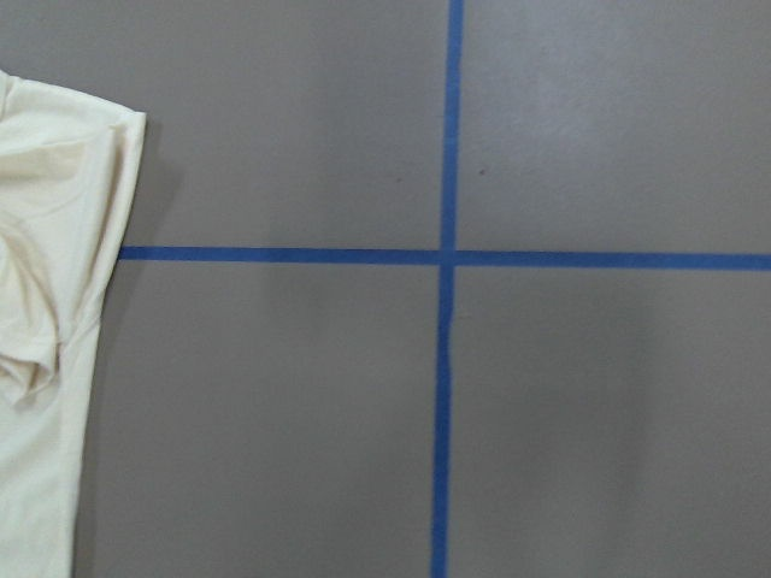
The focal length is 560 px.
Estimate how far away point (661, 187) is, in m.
0.34
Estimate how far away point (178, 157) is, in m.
0.39
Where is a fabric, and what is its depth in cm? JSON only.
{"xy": [70, 145], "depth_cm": 41.0}
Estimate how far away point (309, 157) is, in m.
0.38
